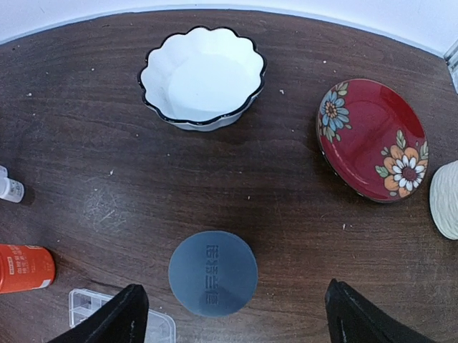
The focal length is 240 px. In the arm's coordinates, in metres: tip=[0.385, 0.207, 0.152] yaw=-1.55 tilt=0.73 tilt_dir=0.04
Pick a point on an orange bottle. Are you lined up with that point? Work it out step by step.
Orange bottle: pixel (31, 271)
Where the gripper would land if lowered straight down: (237, 287)
Gap right in the image ~ -0.222 m
Gap up in the image ~ -0.020 m, after correcting for the viewing angle (in raw pixels, the point is above the landing spot)
Image right, in the arm's axes = (cos(yaw), sin(yaw)) = (cos(-1.55), sin(-1.55)) = (0.021, -1.000)
Image up, in the arm's axes = (-sin(yaw), cos(yaw)) = (1.000, 0.021)
Move = gap right * image right + gap up * image up = -0.222 * (0.021, -1.000) + (-0.020) * (1.000, 0.021) = (-0.025, 0.222) m
Goal = tip + move = (0.385, 0.207) + (-0.025, 0.222) = (0.360, 0.429) m
Distance to move = sqrt((-0.025)**2 + 0.222**2) = 0.223 m
Lined up (within 0.02 m)? 0.223 >= 0.02, so no
